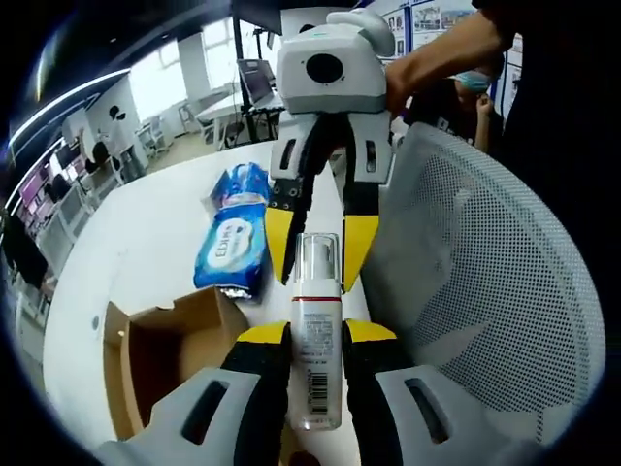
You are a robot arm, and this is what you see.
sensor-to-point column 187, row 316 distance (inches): 8
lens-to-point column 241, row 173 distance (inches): 16
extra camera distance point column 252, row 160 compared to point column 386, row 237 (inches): 12
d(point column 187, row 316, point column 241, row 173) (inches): 12
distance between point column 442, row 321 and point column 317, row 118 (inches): 9
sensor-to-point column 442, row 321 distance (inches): 7
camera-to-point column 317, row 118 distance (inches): 5
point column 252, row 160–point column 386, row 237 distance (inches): 19
